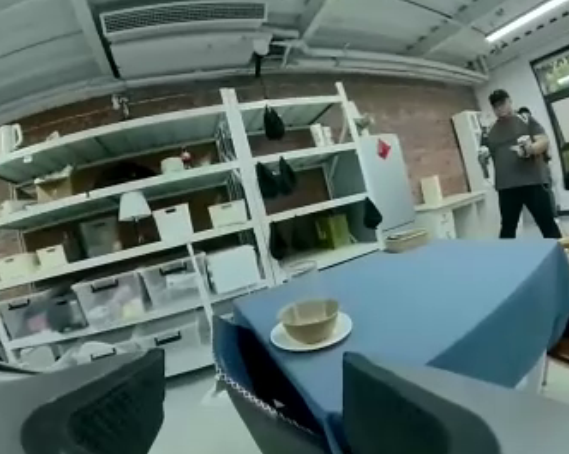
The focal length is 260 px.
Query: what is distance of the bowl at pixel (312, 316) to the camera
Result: Around 46.9 centimeters.
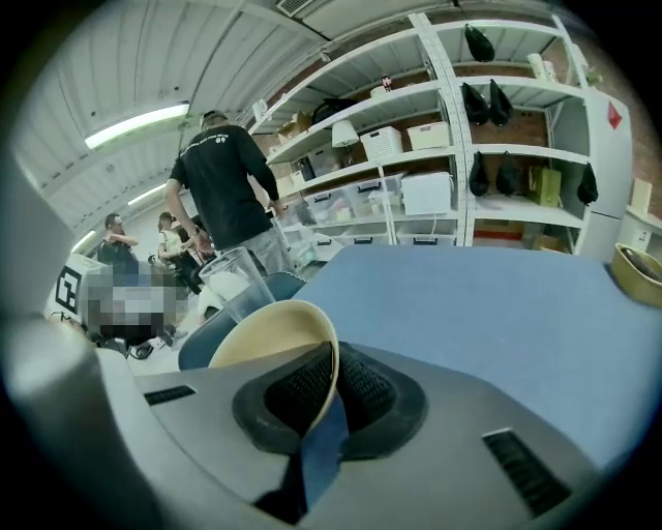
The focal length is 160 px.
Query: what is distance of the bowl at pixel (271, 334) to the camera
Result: Around 13.7 centimeters.
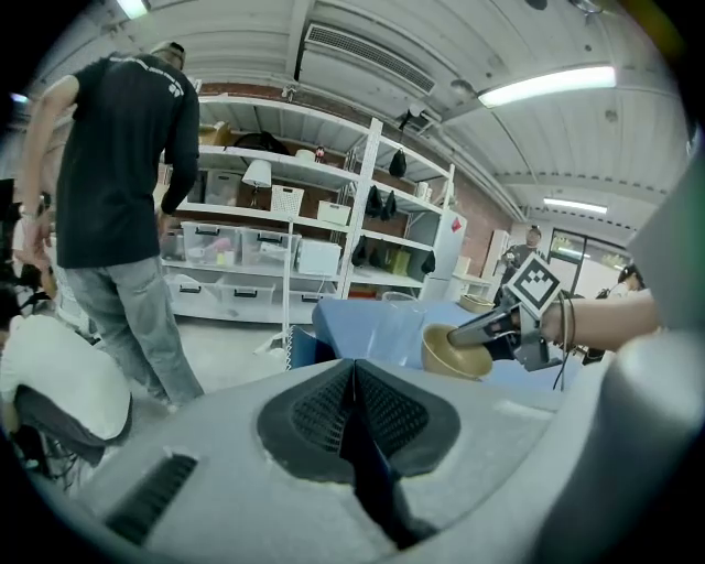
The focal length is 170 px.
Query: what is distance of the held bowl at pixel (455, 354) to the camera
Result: Around 23.4 centimeters.
